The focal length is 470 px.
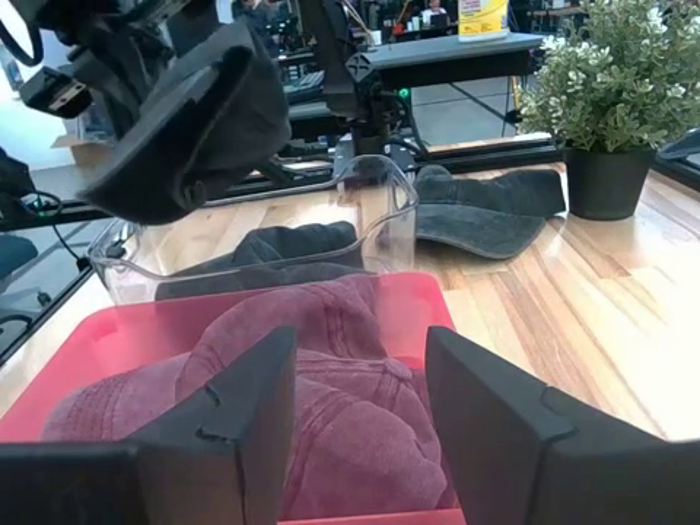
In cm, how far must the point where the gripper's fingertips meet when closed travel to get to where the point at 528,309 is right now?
31.8

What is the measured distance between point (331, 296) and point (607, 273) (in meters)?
0.285

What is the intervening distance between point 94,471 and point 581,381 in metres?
0.335

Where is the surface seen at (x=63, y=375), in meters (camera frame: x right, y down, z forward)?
(-0.174, 0.069, 0.275)

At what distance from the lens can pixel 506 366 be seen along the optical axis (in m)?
0.084

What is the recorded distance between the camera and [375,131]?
701 mm

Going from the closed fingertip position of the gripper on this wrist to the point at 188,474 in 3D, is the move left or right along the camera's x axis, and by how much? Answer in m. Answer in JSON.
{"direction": "left", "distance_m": 0.018}

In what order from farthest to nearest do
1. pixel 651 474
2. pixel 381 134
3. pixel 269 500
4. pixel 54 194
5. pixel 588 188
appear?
pixel 54 194 > pixel 381 134 > pixel 588 188 > pixel 269 500 > pixel 651 474

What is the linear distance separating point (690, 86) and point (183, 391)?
47.1 cm

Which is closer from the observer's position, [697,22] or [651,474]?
[651,474]

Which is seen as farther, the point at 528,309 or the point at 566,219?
the point at 566,219

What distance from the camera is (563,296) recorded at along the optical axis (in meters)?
0.403

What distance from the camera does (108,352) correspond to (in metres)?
0.320

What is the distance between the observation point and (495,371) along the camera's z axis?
82 mm

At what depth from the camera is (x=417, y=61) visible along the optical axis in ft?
3.291

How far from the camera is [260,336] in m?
0.251

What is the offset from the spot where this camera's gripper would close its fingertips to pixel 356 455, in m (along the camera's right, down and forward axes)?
(-0.002, 0.058, 0.077)

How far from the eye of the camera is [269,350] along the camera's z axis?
8.8 centimetres

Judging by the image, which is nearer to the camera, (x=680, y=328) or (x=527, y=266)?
(x=680, y=328)

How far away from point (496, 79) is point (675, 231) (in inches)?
28.24

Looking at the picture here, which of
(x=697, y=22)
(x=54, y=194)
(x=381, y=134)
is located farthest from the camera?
(x=54, y=194)

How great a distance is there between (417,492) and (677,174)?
1.950ft

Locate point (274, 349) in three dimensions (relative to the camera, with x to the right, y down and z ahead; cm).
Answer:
(-1.4, 1.6, 8.9)

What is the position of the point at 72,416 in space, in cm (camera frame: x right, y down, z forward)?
(-13.8, 7.6, 22.4)

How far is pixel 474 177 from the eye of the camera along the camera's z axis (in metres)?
0.707

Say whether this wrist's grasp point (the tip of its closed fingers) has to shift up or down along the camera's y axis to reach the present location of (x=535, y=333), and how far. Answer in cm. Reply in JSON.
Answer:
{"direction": "down", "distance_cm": 3.5}

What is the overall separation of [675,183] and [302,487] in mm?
611
